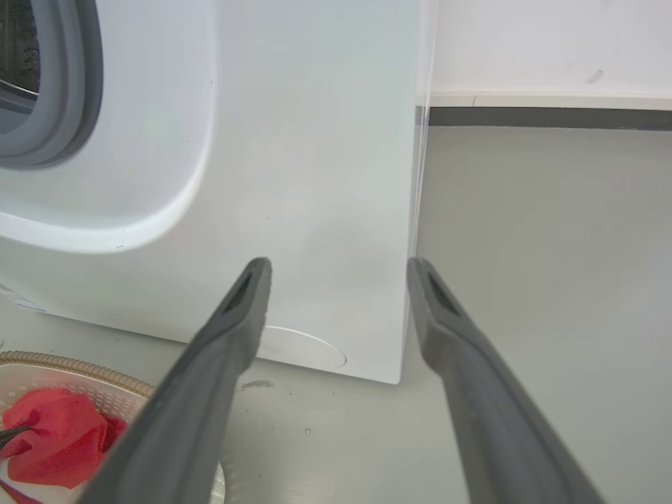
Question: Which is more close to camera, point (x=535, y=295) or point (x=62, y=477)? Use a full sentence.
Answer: Of point (x=535, y=295) and point (x=62, y=477), the one in front from the camera's view is point (x=62, y=477).

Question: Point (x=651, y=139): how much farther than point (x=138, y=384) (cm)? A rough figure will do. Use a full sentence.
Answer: The front-to-back separation from point (x=138, y=384) back to point (x=651, y=139) is 33 centimeters.

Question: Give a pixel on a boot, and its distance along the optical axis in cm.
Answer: I can't answer that: there isn't a boot in the photo.

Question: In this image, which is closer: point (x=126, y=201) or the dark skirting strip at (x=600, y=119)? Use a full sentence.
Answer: From the camera's viewpoint, the closer of point (x=126, y=201) and the dark skirting strip at (x=600, y=119) is point (x=126, y=201).

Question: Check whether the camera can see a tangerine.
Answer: no

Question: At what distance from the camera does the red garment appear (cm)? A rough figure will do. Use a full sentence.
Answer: The distance from the camera to the red garment is 33 centimeters.

